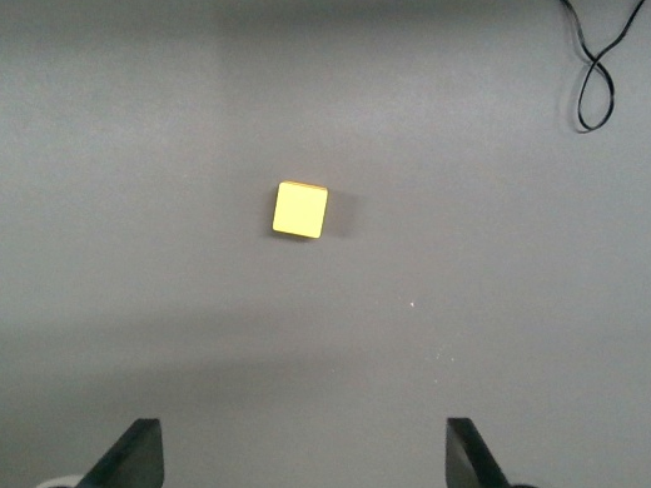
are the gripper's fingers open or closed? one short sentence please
the gripper's fingers are open, with a wide gap between them.
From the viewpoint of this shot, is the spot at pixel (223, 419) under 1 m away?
Yes.
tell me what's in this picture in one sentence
a small yellow block sits on a plain grey surface, with a looped black cable at the top right and two dark gripper fingers at the bottom edge.
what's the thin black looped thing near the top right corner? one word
cable
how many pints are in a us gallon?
8 pints
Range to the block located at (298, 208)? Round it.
I'd say 0.50 m.
